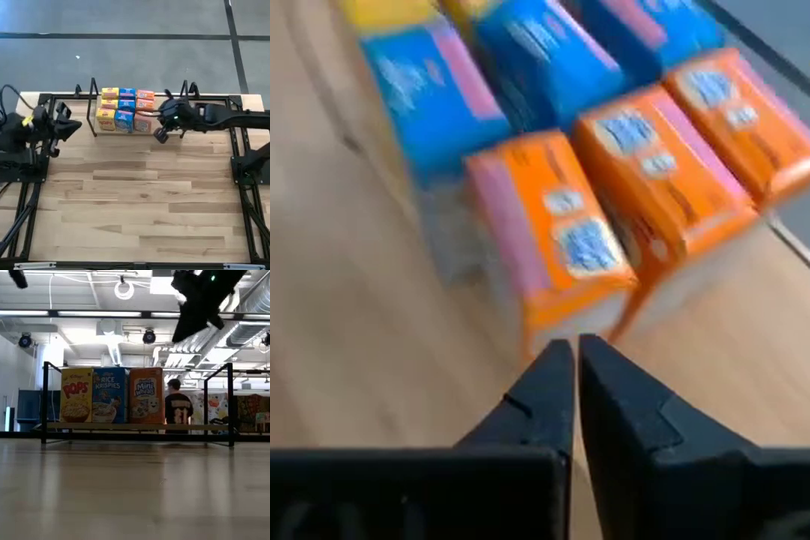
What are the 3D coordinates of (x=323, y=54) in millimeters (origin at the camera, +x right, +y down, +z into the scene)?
(-192, -190, 424)

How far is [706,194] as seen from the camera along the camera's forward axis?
18.3 centimetres

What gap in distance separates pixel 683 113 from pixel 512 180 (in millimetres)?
83

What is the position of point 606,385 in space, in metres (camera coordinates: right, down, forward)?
(0.011, 0.019, 0.079)

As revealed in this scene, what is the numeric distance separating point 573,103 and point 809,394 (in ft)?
0.726

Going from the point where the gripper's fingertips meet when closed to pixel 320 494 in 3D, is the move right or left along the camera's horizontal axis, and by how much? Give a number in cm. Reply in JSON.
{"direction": "left", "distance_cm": 2.5}

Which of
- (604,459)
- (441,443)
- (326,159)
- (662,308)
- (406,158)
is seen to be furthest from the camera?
(326,159)

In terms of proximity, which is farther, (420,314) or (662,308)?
(420,314)

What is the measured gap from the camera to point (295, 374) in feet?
1.009

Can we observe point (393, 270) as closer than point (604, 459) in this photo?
No

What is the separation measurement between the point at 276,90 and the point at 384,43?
0.260 m

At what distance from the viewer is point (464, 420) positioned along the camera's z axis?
30.5cm

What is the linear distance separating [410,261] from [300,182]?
111 millimetres

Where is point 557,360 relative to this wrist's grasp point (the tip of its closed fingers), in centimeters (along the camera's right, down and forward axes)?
(-0.6, -0.2, -2.1)

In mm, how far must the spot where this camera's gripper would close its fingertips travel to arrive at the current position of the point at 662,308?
160

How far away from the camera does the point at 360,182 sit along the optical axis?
373mm

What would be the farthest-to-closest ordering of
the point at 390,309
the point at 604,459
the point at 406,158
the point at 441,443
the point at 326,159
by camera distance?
1. the point at 326,159
2. the point at 390,309
3. the point at 441,443
4. the point at 406,158
5. the point at 604,459

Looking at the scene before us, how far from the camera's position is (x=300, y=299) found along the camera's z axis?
32.9 cm

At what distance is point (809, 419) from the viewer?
281mm

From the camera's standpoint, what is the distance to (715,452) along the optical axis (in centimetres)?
5.8

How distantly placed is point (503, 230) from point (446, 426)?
0.590ft

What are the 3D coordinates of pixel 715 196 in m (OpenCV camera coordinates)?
(0.066, -0.027, 0.183)

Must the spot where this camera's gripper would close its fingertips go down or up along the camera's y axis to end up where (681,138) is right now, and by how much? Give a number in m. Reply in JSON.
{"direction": "up", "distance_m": 0.071}

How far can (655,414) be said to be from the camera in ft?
0.223

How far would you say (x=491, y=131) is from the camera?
19.1cm

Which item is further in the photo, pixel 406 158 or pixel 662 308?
pixel 662 308

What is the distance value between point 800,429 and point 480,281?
204 millimetres
